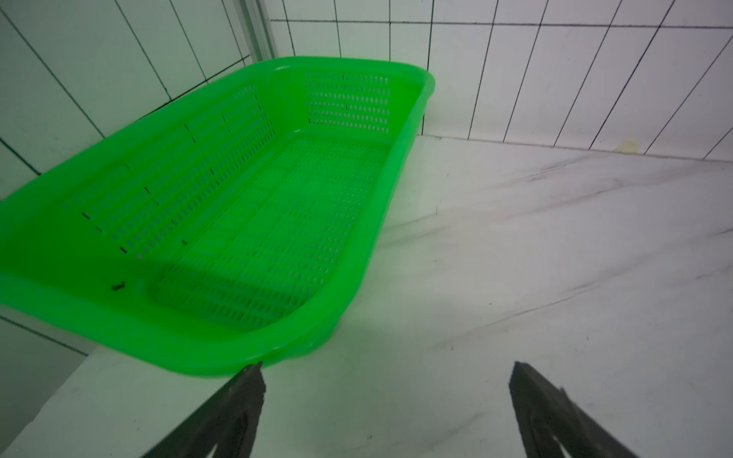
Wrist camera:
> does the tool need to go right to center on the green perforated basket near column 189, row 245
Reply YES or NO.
NO
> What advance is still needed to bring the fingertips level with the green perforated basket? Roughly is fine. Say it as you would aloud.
nineteen centimetres
